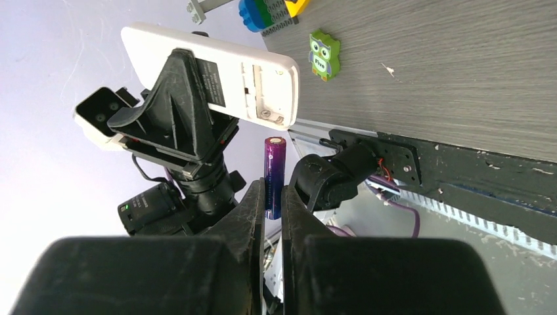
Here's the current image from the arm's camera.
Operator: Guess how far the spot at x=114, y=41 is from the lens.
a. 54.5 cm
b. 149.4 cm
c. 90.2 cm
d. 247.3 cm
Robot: a. 54.5 cm
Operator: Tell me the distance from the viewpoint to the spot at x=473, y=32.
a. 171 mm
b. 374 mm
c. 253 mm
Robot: c. 253 mm
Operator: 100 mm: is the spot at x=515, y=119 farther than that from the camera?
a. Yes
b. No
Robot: a. Yes
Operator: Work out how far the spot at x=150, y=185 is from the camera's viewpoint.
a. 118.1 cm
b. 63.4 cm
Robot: b. 63.4 cm
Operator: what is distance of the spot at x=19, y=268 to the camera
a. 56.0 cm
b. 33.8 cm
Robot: a. 56.0 cm
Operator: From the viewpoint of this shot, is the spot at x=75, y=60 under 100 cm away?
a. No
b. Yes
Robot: b. Yes
